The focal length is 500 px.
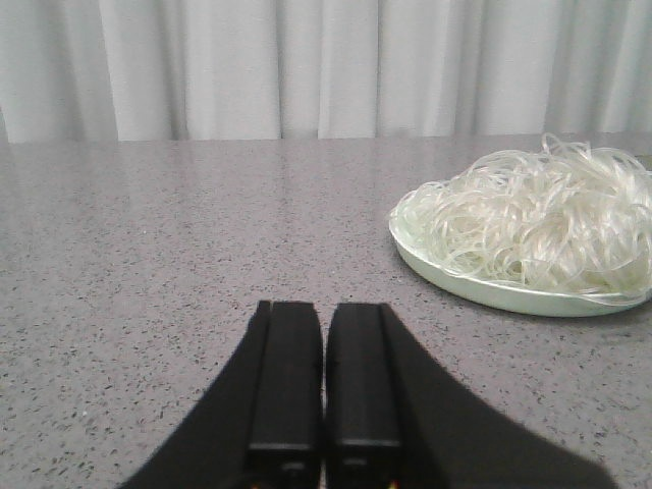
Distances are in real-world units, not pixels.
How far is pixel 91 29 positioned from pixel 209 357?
56.2 centimetres

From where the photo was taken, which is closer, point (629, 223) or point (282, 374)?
point (282, 374)

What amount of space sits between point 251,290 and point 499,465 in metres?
0.259

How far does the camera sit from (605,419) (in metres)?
0.210

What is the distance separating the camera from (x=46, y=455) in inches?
7.67

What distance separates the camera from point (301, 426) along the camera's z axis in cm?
7.6

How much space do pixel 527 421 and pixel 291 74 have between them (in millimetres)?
575

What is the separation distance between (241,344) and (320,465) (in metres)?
0.029

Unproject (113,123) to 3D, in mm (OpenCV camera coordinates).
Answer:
(-294, -135, 694)

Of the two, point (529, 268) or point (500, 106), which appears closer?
point (529, 268)

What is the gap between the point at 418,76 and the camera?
0.692 metres

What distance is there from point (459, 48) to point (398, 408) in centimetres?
66.6

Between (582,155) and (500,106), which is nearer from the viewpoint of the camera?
(582,155)

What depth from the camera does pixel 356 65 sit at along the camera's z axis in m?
0.665

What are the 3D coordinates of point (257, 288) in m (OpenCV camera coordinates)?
(-0.044, 0.042, 0.314)

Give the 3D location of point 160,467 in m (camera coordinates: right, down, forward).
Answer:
(-0.021, 0.031, 0.063)

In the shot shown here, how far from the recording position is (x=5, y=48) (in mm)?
631

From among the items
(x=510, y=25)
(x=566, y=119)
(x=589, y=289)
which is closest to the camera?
(x=589, y=289)

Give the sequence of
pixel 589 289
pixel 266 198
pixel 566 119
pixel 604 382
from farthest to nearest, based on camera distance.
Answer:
pixel 566 119 → pixel 266 198 → pixel 589 289 → pixel 604 382

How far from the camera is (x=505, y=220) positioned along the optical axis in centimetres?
29.7

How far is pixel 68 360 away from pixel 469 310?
0.214 metres

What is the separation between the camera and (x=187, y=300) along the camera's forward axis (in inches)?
11.89

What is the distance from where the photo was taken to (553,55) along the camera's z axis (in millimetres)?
681
